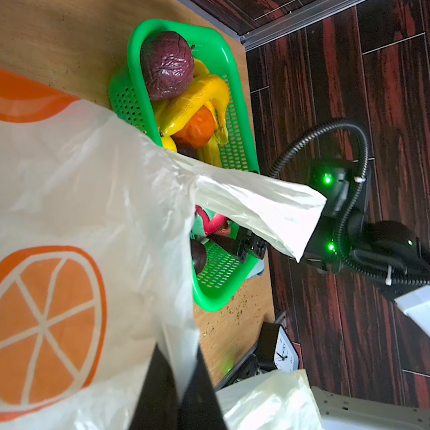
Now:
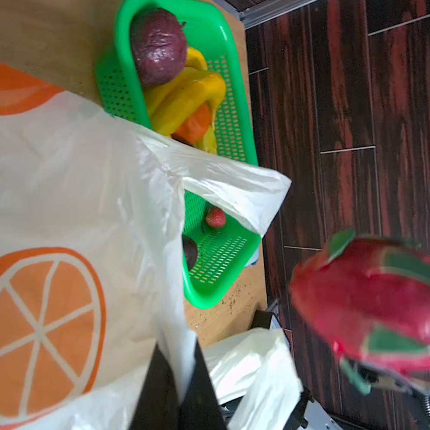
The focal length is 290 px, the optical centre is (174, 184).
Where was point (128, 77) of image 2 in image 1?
[139, 93]
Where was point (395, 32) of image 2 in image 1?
[387, 51]
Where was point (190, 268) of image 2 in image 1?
[197, 273]
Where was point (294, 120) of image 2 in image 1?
[295, 135]
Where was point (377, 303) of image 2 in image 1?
moved
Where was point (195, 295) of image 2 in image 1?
[202, 297]
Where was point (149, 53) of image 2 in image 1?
[160, 74]
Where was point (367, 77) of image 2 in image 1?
[363, 93]
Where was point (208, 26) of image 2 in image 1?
[211, 49]
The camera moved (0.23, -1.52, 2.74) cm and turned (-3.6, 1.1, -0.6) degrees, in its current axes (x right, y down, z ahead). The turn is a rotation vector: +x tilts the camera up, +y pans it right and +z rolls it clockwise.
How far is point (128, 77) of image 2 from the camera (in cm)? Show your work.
Same point in image 1: (139, 93)
Lens distortion: small, but non-square pixels can throw off triangulation
Depth by eye: about 29.3 cm
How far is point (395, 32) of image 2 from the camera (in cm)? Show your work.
Same point in image 1: (387, 51)
Lens distortion: small, but non-square pixels can throw off triangulation
Depth by eye: about 59.1 cm
